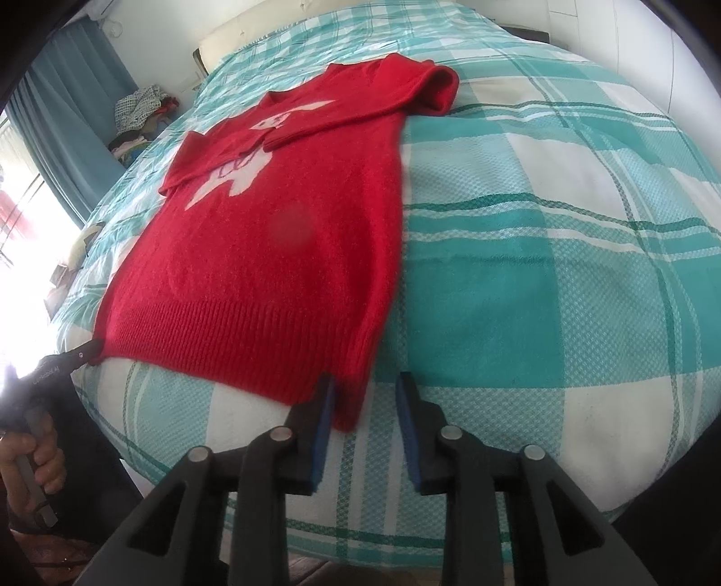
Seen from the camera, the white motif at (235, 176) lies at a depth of 23.6 centimeters.
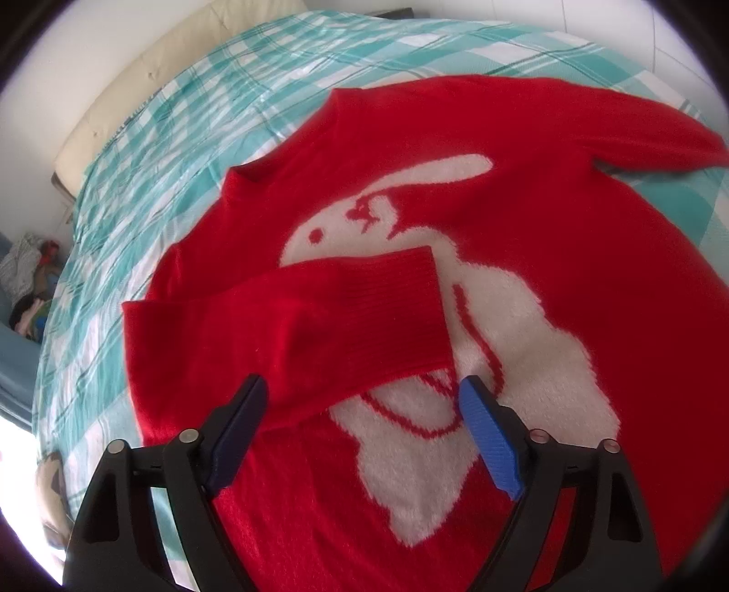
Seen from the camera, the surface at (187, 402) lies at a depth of 15.3 centimeters.
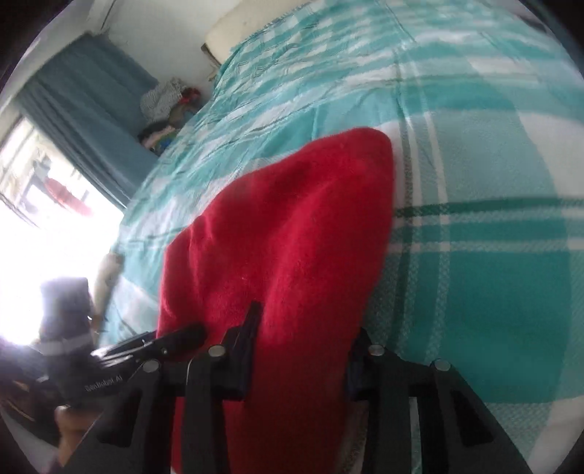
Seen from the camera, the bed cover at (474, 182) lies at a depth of 8.1 centimeters.
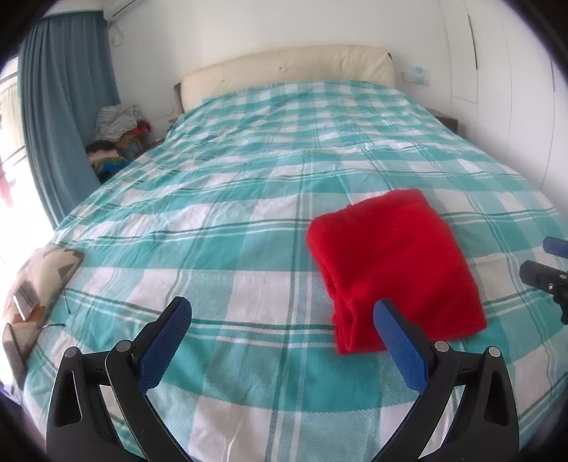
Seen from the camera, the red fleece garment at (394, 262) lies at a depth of 22.2 centimeters.
